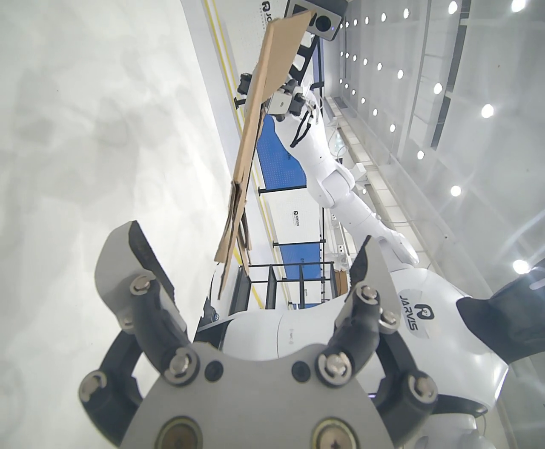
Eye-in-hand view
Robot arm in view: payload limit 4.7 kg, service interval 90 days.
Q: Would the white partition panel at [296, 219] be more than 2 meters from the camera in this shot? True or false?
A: True.
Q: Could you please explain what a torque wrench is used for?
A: A torque wrench is used to tighten nuts and bolts to a set torque.
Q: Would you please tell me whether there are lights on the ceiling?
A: Yes, there are many small round lights on the ceiling.
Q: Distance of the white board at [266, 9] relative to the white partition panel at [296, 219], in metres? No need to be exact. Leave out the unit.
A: 3.0
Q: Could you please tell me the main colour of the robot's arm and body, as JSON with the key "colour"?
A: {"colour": "white"}
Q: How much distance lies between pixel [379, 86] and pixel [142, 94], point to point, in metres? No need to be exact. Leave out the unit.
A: 6.4
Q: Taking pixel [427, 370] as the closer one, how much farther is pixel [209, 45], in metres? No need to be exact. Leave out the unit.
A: 1.8
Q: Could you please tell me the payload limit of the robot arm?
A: The robot arm's payload limit is 4.7 kg.
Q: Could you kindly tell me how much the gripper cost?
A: Sorry, the photo can't tell me.
